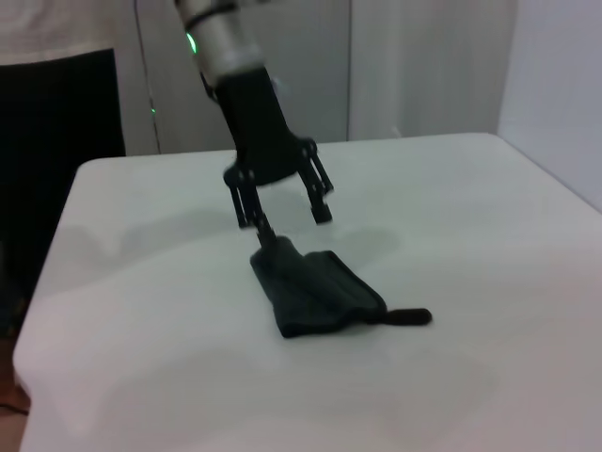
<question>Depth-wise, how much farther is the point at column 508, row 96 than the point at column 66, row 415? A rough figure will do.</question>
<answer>41 cm</answer>
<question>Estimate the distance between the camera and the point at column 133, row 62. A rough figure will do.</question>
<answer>188 cm</answer>
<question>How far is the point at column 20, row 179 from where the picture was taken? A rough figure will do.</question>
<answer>117 cm</answer>
